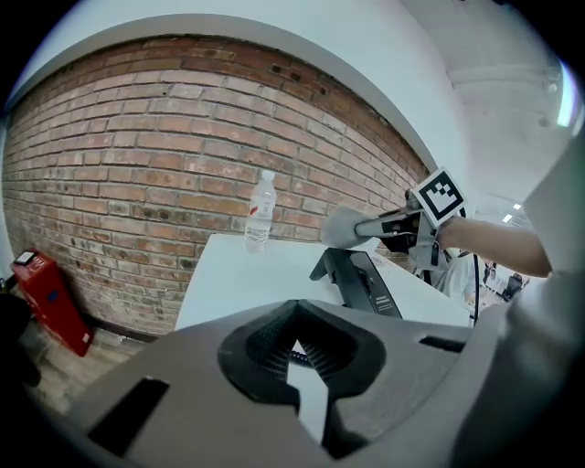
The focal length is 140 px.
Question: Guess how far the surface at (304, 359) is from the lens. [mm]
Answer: Estimated at 132 millimeters.

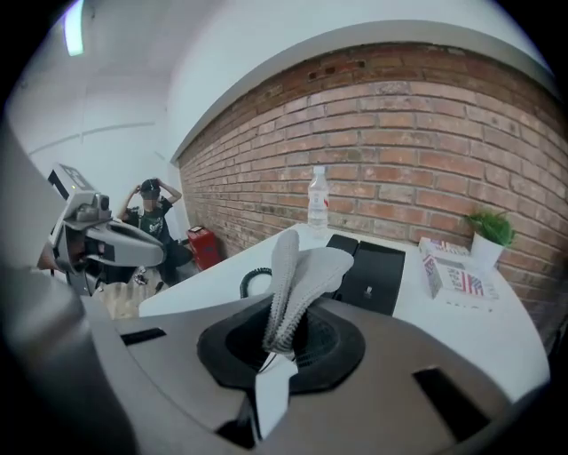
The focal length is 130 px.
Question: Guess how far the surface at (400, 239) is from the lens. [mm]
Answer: Estimated at 370 millimeters.

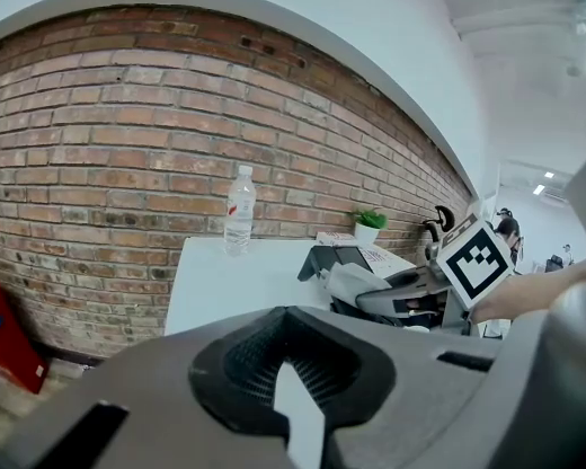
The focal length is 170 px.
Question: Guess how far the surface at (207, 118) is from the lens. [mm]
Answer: Estimated at 378 millimeters.

